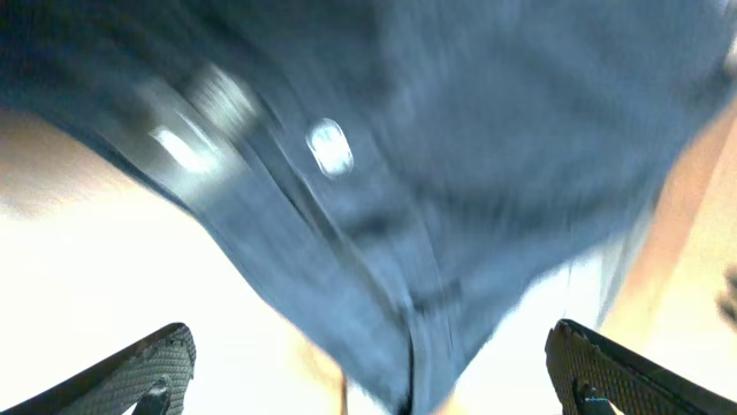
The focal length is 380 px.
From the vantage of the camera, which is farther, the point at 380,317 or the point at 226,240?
the point at 380,317

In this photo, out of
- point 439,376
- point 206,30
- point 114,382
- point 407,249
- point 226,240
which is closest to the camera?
point 114,382

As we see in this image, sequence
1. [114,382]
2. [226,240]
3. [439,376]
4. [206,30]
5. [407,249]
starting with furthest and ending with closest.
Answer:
[439,376] → [407,249] → [226,240] → [206,30] → [114,382]

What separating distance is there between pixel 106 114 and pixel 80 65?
17 millimetres

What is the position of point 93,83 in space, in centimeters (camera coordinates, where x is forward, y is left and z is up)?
(12.5, 9.4, 4.2)

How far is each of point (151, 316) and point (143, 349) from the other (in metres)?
0.10

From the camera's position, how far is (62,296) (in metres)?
0.14

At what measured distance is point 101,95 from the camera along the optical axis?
5.02 inches

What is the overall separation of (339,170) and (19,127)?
0.408ft

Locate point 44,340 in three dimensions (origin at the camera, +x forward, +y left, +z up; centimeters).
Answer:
(13.6, 12.0, -4.9)

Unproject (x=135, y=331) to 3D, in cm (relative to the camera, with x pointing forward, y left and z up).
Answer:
(15.5, 9.9, -5.1)

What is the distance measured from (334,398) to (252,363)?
7.4cm

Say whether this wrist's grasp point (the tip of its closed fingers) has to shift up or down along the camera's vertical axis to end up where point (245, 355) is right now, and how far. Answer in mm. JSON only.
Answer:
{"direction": "down", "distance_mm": 42}

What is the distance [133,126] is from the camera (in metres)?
0.14

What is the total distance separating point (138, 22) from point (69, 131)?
44mm

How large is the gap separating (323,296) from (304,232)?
0.142ft

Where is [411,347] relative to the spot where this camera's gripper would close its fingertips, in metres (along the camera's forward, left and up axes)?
(0.179, -0.030, -0.068)

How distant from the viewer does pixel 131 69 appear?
5.15 inches

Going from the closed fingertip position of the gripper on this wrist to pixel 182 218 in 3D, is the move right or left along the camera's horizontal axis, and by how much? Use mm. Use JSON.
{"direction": "left", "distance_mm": 78}

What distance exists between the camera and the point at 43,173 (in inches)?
4.86

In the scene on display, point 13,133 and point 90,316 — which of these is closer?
point 13,133

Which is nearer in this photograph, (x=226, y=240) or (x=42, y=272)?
(x=42, y=272)

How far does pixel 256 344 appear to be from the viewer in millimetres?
194

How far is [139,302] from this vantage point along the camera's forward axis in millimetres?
153

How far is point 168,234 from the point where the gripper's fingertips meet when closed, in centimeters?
10.3

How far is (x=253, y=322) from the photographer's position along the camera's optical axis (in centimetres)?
19.0

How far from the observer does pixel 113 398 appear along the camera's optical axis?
0.220 ft
